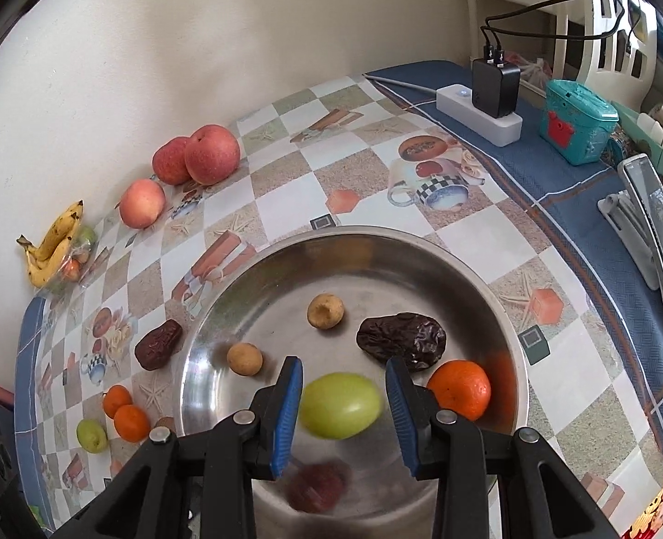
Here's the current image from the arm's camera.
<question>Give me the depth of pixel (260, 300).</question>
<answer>That's 22.0 centimeters.</answer>
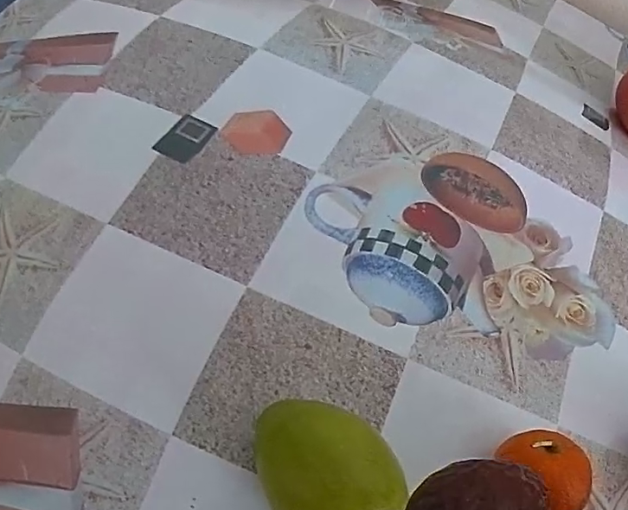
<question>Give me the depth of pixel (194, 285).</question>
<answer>That's 19.8 centimeters.</answer>
